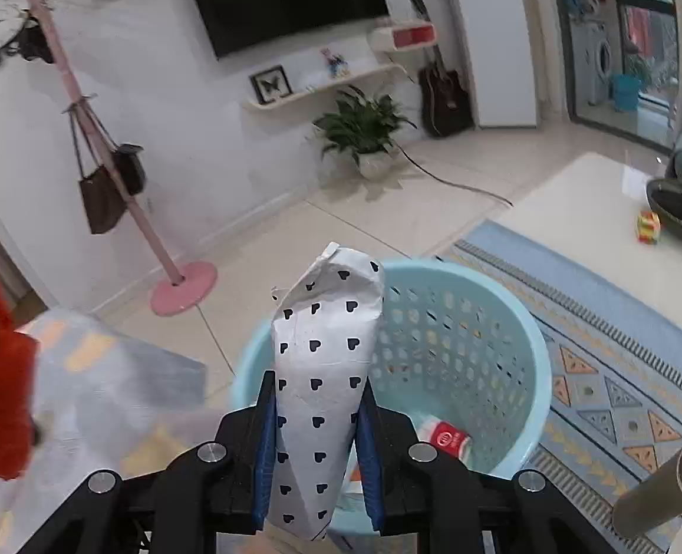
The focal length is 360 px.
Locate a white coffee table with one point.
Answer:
[640, 250]

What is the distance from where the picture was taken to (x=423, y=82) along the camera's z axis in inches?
83.29

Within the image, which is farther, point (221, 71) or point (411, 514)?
point (221, 71)

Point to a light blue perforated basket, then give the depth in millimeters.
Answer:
(495, 327), 322 millimeters

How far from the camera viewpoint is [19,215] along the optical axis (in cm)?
117.9

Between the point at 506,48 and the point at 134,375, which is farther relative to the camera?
the point at 506,48

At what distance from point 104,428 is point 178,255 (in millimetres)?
1733

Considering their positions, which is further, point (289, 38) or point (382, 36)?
point (382, 36)

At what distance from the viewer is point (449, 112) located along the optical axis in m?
2.218

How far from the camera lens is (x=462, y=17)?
5.811ft

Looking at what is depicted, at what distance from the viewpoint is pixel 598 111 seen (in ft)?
7.508

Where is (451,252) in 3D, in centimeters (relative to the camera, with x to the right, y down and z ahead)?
(23.9, -5.4, 76.4)

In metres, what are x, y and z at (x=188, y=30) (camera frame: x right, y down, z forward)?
(-0.675, -1.156, 1.291)

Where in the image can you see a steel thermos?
[672,486]

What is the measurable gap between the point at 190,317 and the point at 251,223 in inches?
26.58

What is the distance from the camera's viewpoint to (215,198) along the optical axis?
174.8cm

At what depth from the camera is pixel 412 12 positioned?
6.072ft

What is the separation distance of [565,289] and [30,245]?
202.9 centimetres

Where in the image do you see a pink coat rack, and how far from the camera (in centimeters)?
(177, 280), 160.4 centimeters

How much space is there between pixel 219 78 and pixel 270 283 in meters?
1.023

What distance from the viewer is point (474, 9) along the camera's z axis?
1.698 metres
